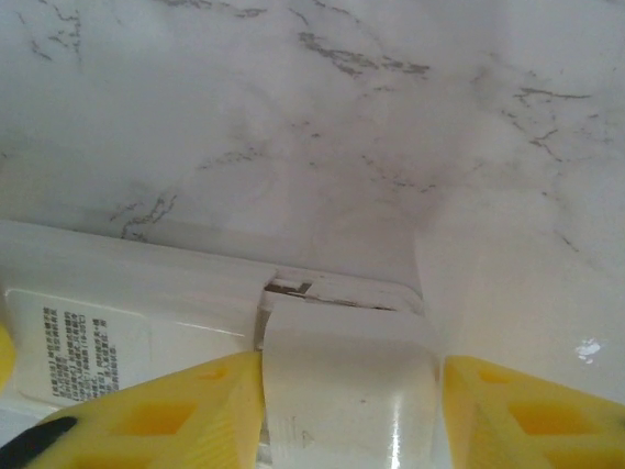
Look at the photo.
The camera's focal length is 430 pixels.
Looking at this image, is the battery cover near <346, 343> placed to the right or the left of the printed label near <77, 339>? Answer in JSON.
Answer:
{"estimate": "right"}
Should the gripper go down or up in the frame to widen its gap from the battery cover near <346, 343>? Answer in JSON.
Answer:
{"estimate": "down"}
